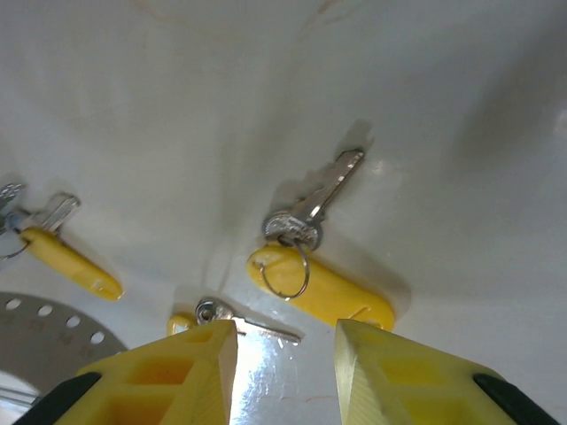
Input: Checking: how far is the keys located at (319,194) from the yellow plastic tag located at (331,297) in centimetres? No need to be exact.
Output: 3 cm.
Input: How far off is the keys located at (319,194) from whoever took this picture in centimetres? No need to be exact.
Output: 8 cm.
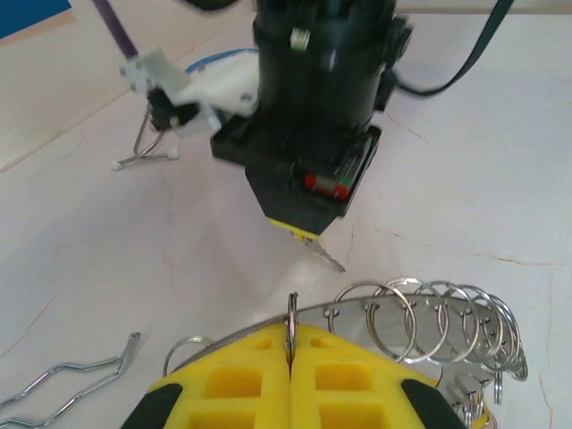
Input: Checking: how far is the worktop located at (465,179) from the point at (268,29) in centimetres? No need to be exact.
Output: 23 cm.
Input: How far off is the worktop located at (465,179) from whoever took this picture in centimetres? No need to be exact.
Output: 30 cm.
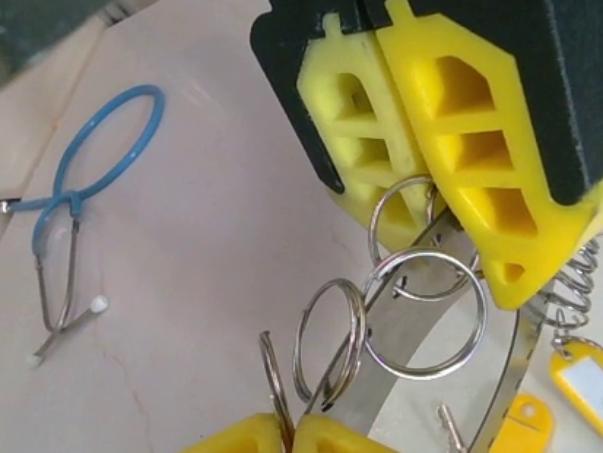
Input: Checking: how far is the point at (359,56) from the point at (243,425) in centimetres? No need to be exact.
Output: 6 cm.
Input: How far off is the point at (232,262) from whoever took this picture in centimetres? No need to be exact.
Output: 38 cm.
